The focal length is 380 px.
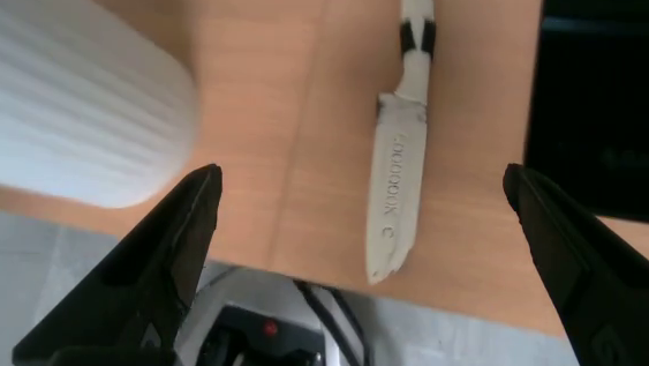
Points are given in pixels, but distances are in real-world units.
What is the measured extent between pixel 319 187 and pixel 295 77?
102 millimetres

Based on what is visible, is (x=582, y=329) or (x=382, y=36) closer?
(x=582, y=329)

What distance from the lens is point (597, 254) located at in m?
0.086

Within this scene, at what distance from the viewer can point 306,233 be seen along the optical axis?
333 millimetres

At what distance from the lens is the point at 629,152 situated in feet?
0.886

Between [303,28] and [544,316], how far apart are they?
306 mm

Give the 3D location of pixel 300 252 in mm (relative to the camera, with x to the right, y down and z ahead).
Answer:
(-21, 60, 333)

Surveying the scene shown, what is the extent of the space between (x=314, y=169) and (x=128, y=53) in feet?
0.566

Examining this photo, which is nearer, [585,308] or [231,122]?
[585,308]

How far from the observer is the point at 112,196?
0.354 meters

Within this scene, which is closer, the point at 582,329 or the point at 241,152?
the point at 582,329

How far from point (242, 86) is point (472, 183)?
22.4cm

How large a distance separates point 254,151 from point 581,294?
29.8 cm

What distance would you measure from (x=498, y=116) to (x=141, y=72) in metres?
0.289

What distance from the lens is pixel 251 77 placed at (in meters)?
0.358

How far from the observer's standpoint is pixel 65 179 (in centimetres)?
30.2

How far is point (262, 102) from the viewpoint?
353mm

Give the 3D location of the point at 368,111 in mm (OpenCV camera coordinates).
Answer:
(38, -62, 329)

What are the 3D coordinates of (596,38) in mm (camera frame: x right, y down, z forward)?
(210, -112, 284)

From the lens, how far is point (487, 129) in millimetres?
293

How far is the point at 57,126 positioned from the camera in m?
0.260
